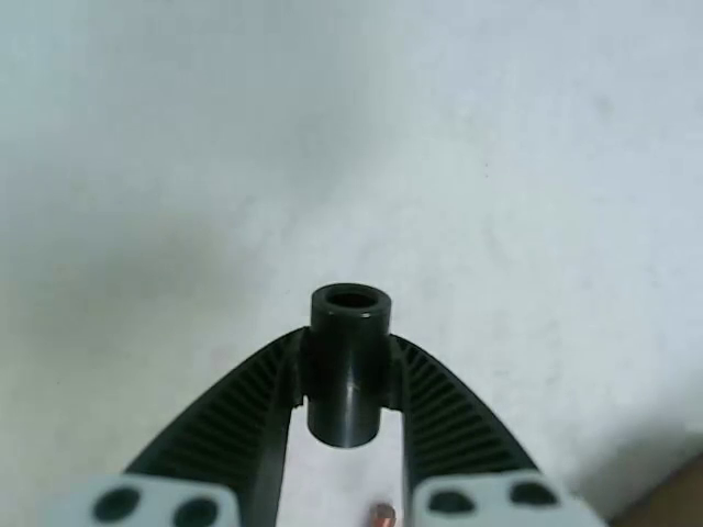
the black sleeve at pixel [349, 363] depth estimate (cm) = 11.9
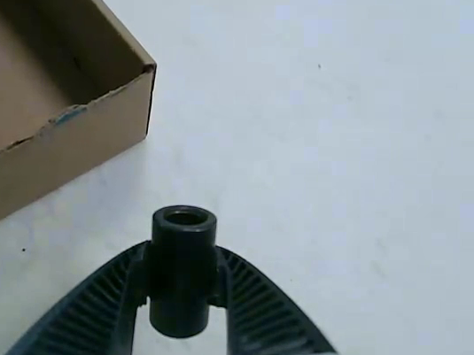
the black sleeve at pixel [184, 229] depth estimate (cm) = 11.7
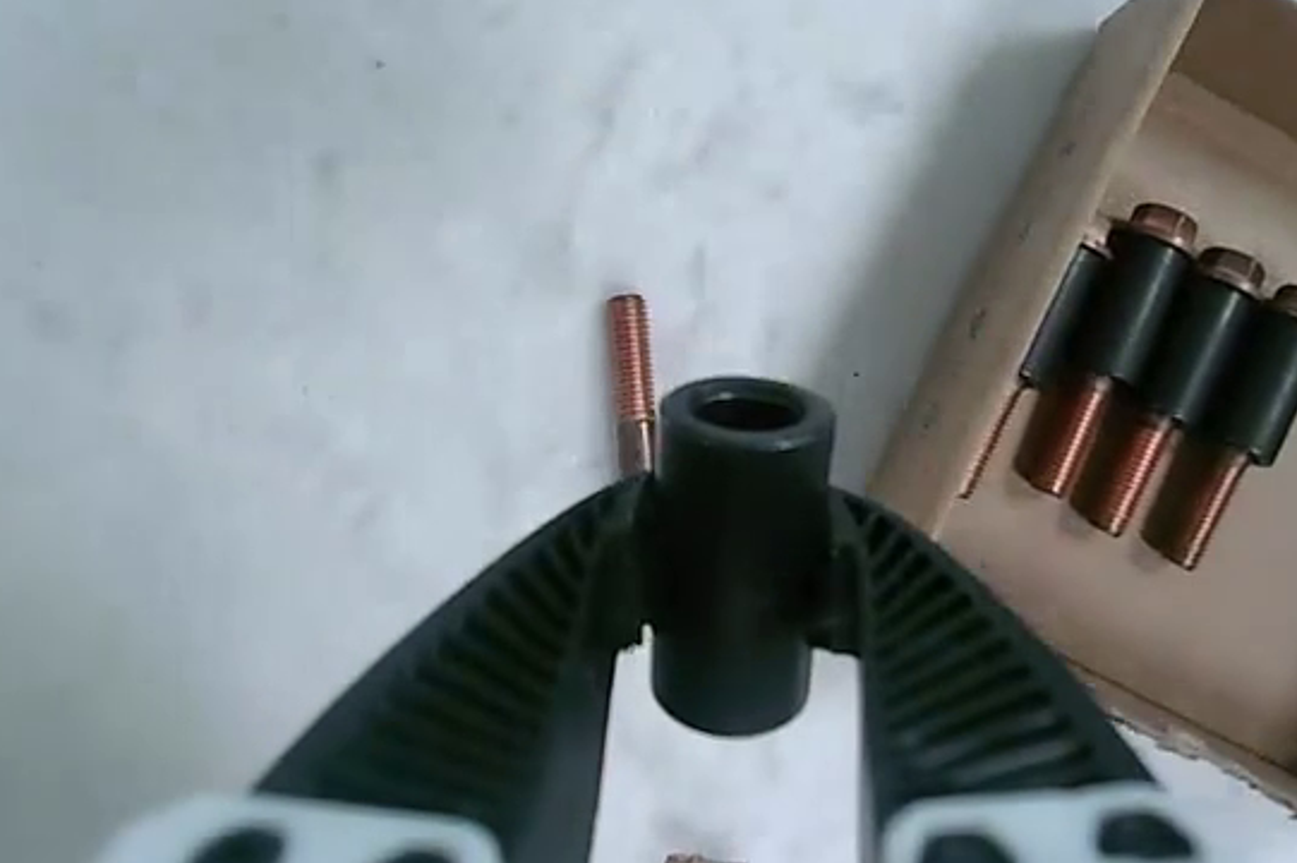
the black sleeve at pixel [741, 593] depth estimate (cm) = 12.1
